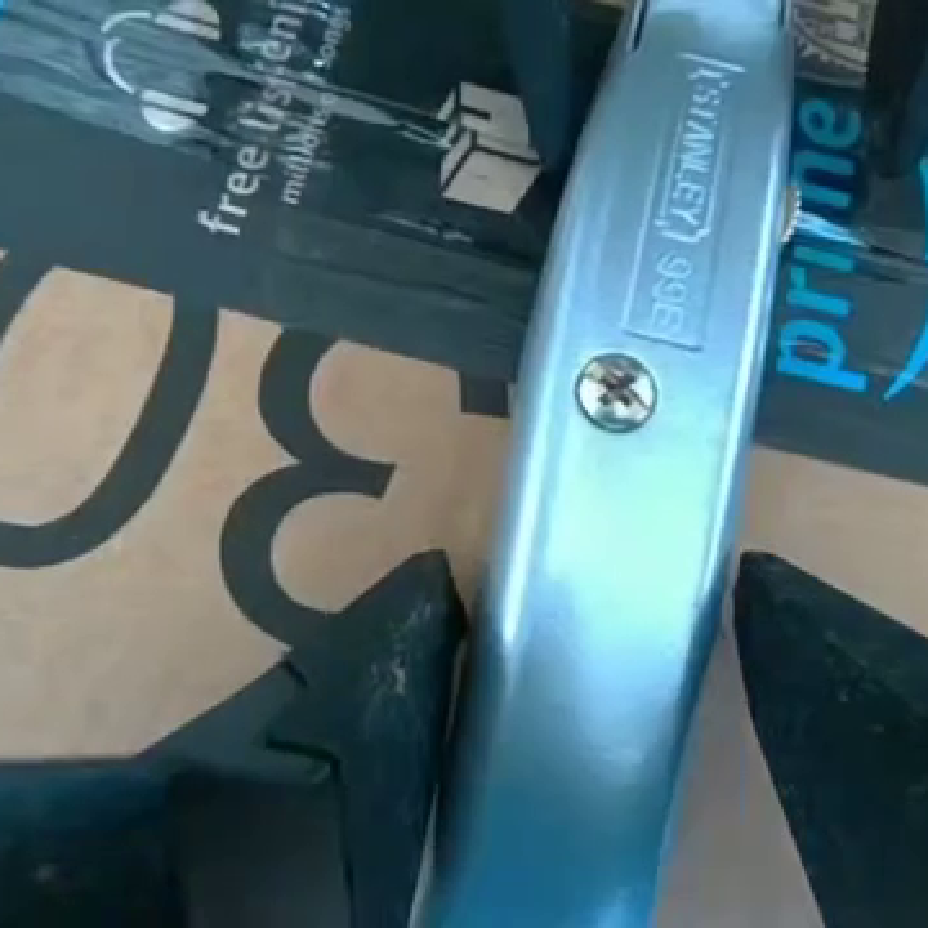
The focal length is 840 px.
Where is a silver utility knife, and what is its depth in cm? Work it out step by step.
Pixel: (640, 387)
Opposite edges: (514, 446), (742, 487)
Apparent span = sqrt((742 - 514)^2 + (487 - 446)^2) = 232 px
Actual span ≈ 2.6 cm
Distance = focal length * actual span / apparent span = 840 * 2.6 / 232 = 9.4 cm
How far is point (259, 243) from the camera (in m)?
0.11
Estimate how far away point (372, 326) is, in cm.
11.3
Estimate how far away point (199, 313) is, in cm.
11.0
